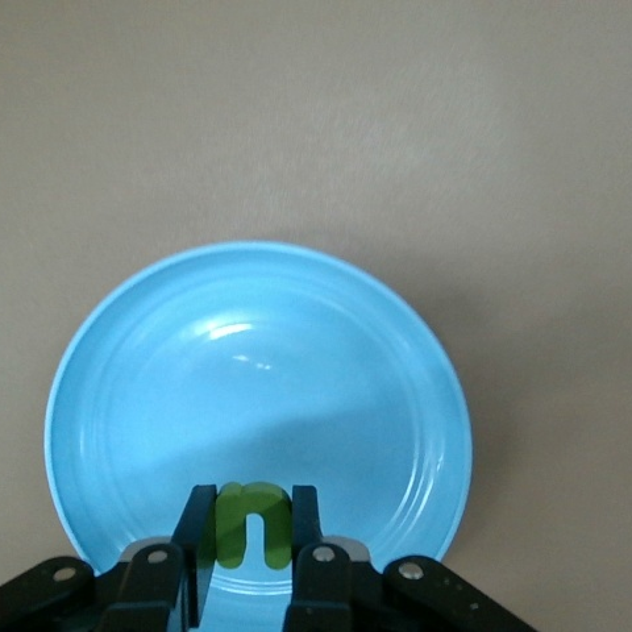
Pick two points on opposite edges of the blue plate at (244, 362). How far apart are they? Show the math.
True size ≈ 19.0 cm
Edges: (47, 407), (463, 405)
Size in pixels = sqrt((463 - 47)^2 + (407 - 405)^2) = 416 px
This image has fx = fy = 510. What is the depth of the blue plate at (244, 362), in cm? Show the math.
Distance = focal length * true size / size in pixels = 510 * 19.0 / 416 = 23.3 cm
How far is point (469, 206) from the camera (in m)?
0.239
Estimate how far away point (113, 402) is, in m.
0.250
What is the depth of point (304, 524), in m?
0.135
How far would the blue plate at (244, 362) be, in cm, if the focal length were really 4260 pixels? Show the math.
Distance = focal length * true size / size in pixels = 4260 * 19.0 / 416 = 194.6 cm
